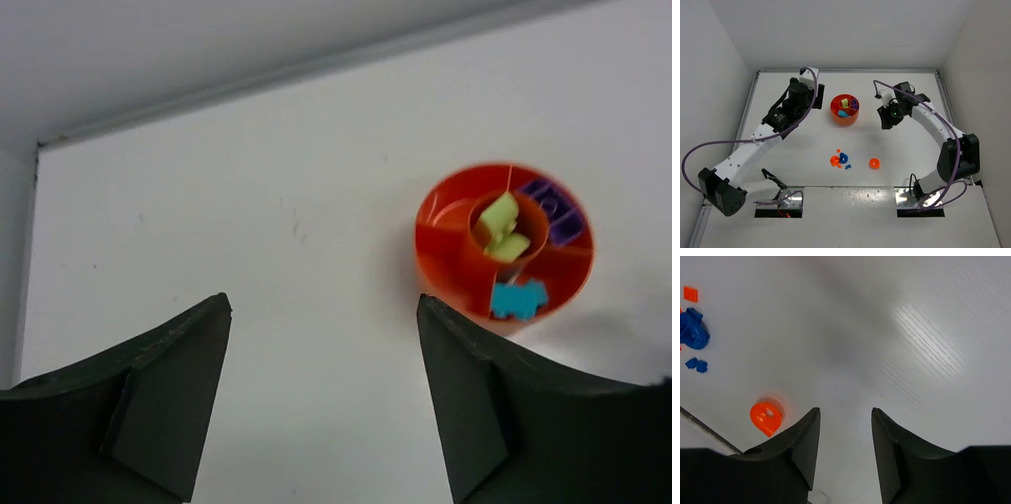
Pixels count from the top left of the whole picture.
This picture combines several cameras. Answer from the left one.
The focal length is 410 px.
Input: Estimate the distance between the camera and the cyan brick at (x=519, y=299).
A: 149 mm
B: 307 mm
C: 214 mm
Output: B
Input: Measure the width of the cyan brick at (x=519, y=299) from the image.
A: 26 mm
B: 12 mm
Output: A
